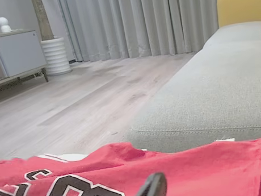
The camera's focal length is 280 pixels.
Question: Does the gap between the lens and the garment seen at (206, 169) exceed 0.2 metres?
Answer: yes

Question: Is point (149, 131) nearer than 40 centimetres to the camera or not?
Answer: no

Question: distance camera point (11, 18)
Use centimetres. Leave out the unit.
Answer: 333.4

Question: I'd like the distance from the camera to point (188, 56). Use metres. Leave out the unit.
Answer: 3.411

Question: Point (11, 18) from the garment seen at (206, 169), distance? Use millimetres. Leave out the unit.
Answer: 3354

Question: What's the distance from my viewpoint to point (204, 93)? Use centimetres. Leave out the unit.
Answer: 68.0

